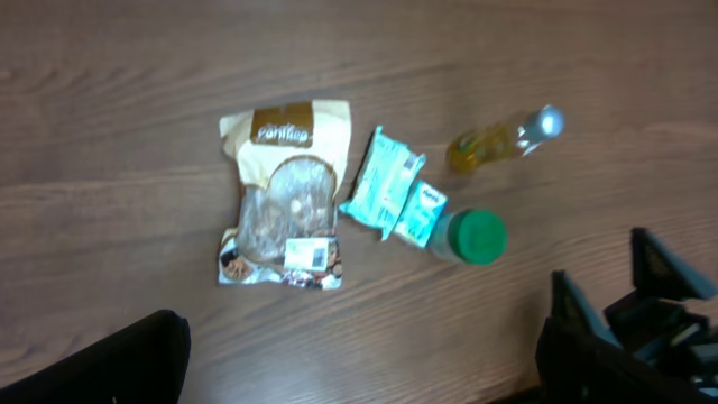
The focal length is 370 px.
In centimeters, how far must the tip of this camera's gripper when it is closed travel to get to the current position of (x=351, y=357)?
39.5

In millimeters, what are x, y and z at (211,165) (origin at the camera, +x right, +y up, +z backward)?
(-173, 44, -424)

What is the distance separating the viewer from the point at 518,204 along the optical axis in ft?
1.792

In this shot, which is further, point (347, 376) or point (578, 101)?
point (578, 101)

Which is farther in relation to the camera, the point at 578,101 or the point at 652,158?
the point at 652,158

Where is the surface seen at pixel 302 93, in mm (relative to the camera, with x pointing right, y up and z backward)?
(-73, 138, -462)

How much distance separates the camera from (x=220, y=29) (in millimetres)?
438

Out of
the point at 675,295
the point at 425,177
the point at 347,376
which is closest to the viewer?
the point at 675,295

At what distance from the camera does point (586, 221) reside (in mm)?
582

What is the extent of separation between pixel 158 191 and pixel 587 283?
0.626 m

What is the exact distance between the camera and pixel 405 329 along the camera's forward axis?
1.573ft

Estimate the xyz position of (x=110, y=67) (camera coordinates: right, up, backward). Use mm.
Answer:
(-277, 150, -400)

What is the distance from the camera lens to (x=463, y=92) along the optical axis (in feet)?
1.745

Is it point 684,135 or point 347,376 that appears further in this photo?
point 684,135

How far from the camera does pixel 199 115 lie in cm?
42.4

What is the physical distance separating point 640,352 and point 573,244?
0.941 ft

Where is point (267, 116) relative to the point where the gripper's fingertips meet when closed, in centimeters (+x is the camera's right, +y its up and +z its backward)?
(-10.2, 13.1, -31.1)

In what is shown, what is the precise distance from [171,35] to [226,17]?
68mm

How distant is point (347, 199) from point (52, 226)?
31.9 centimetres

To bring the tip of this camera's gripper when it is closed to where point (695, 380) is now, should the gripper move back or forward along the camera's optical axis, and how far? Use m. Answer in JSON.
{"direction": "forward", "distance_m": 0.188}

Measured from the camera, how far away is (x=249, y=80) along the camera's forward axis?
44.4cm

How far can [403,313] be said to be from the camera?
1.576ft

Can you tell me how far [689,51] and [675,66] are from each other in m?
0.052

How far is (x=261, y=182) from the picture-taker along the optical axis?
0.390 meters

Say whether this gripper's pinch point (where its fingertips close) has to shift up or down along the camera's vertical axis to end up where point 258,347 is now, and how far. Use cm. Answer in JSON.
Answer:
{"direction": "down", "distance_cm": 13.5}

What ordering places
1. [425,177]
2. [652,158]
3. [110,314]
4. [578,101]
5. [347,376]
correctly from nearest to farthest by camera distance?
[110,314], [347,376], [425,177], [578,101], [652,158]

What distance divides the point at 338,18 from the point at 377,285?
0.357 metres
